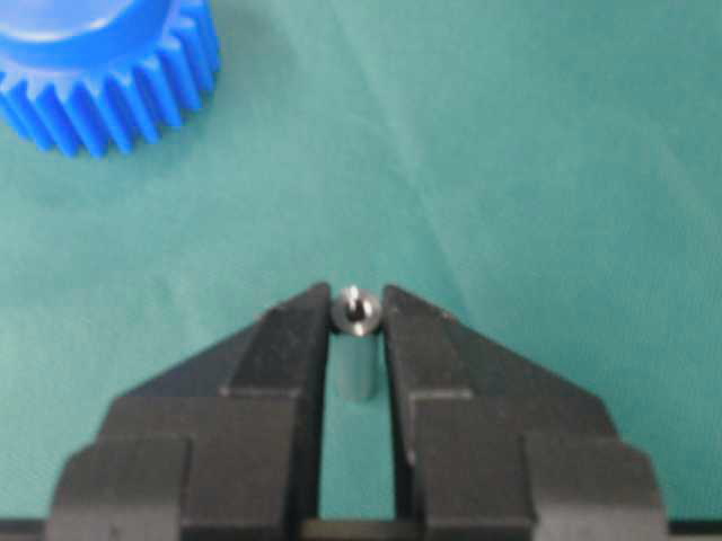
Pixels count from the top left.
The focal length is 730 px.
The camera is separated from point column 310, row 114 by 24.8 centimetres.
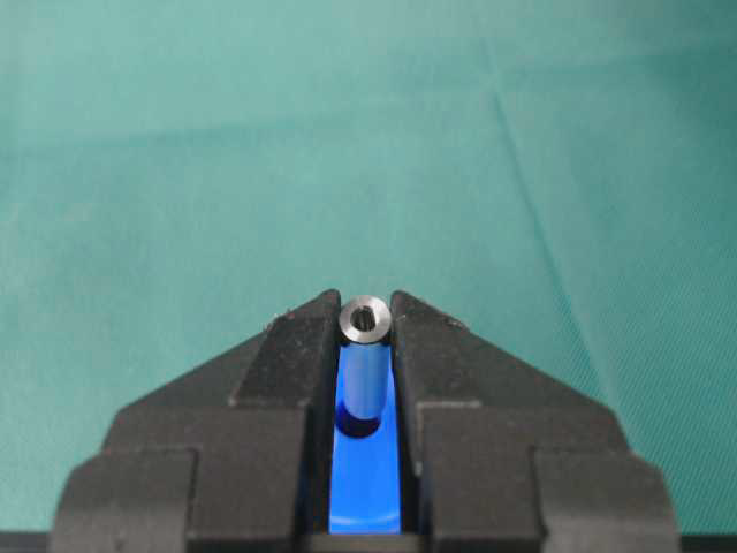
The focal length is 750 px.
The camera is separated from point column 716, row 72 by 33.6 centimetres.
